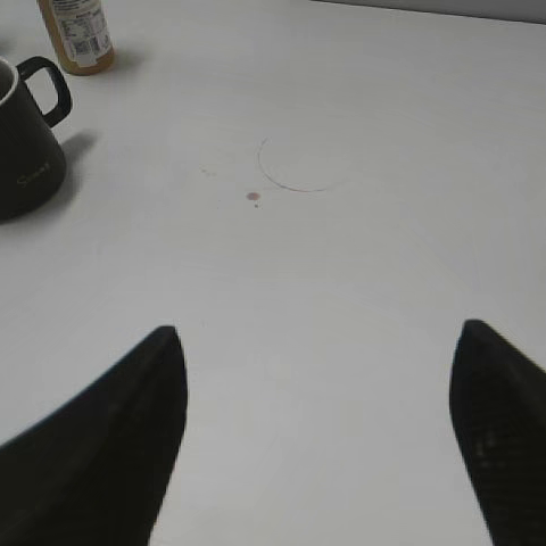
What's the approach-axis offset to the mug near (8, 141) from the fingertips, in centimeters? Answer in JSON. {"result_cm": 27.1}
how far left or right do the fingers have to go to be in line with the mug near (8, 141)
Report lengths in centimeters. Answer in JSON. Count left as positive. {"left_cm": 20.1}
